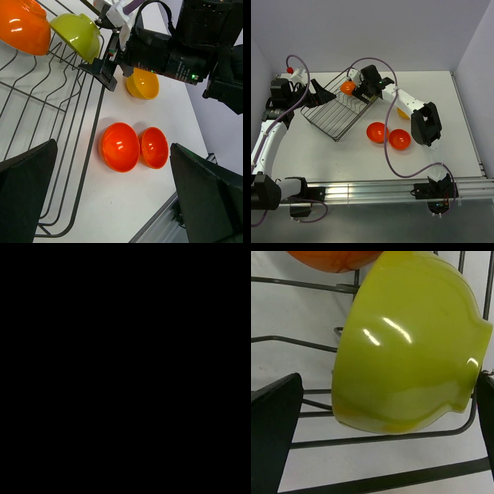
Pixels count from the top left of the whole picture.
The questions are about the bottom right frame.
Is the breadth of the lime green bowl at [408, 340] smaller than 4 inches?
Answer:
yes
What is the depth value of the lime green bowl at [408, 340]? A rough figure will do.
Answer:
0.13 meters
